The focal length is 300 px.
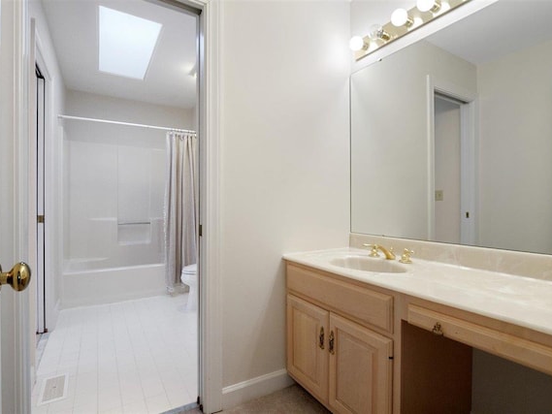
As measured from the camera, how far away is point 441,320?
0.96 meters

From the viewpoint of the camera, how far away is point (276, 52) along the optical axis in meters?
1.75

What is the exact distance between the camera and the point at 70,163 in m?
3.63

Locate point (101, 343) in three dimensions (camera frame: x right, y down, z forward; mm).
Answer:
(-1343, 1054, 2318)

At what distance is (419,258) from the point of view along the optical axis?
1.65m

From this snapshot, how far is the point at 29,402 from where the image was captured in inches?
49.0

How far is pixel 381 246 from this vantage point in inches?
68.9

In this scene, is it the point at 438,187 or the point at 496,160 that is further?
the point at 438,187

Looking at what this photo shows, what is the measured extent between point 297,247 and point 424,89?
118 cm

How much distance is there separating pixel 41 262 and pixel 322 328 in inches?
89.2

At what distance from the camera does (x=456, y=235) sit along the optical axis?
152cm

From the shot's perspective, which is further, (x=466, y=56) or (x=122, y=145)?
(x=122, y=145)

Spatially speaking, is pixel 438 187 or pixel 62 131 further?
pixel 62 131

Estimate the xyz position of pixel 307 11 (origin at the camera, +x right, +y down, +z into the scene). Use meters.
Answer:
(0.20, -1.23, 1.87)

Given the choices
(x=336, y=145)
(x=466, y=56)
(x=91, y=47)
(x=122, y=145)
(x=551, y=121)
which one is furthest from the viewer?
(x=122, y=145)

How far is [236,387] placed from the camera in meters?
1.62

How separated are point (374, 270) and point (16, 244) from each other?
5.44ft

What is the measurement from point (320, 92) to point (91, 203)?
3.21m

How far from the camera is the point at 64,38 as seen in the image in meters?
2.51

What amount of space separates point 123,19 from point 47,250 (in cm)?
189

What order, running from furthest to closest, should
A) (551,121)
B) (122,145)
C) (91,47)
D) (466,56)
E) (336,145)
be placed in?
(122,145)
(91,47)
(336,145)
(466,56)
(551,121)

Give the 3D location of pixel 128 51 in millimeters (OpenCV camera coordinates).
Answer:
(-1355, -1428, 2766)

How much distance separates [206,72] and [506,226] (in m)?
1.62
